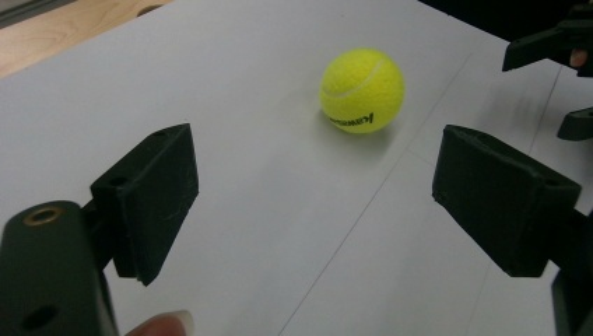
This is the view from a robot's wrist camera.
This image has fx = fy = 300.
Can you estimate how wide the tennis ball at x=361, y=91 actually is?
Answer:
~6.2 centimetres
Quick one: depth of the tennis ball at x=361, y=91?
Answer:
~21.6 centimetres
